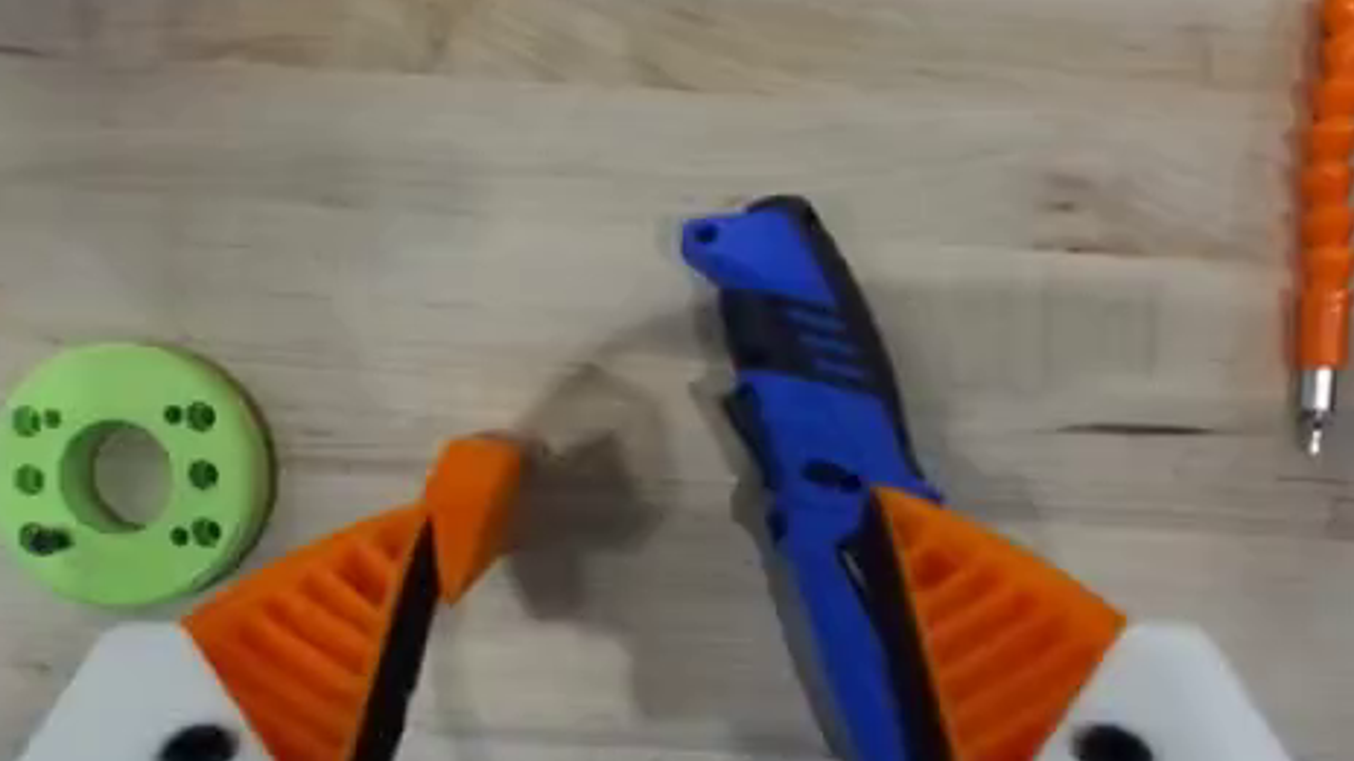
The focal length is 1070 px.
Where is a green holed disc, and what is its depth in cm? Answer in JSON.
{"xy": [109, 561], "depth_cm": 35.3}
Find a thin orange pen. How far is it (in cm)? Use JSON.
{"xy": [1349, 45], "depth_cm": 34.5}
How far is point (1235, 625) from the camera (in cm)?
36.9
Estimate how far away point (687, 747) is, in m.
0.374
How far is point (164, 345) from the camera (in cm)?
36.8
